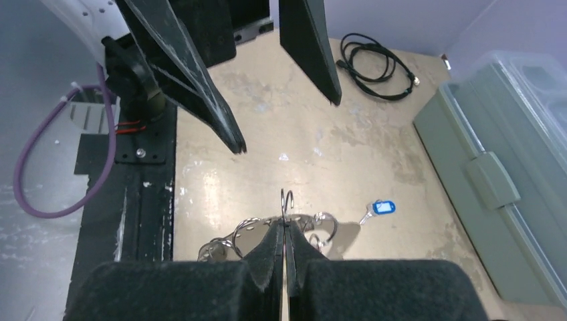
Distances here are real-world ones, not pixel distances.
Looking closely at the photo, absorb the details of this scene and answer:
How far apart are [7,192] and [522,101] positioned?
74.6 cm

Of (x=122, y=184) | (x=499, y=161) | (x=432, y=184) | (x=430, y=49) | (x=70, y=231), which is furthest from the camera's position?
(x=430, y=49)

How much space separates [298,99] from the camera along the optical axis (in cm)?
59.0

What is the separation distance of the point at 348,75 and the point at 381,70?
105 millimetres

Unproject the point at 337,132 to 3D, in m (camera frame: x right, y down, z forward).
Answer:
(0.098, -0.064, 0.581)

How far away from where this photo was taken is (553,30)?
608 mm

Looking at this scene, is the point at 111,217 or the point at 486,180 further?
the point at 486,180

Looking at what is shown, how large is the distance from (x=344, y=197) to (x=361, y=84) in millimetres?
280

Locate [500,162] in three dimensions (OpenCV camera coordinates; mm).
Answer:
(353, -4, 480)

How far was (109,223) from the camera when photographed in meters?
0.381

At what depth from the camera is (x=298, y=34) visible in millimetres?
185

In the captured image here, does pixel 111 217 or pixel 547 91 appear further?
pixel 547 91

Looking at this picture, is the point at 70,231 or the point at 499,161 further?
the point at 499,161

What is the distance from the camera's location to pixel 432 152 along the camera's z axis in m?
0.613

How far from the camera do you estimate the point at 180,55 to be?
0.146m

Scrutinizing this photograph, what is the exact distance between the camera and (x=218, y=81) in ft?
1.800

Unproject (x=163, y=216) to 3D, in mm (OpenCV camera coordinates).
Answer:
(-177, 73, 409)

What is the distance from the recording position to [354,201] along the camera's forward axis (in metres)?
0.520

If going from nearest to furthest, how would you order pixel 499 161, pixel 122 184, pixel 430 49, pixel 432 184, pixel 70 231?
pixel 70 231, pixel 122 184, pixel 499 161, pixel 432 184, pixel 430 49

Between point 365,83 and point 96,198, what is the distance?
572mm

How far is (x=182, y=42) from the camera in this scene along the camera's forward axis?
0.477 feet

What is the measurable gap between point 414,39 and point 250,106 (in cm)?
53.8

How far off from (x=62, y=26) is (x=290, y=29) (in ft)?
1.670
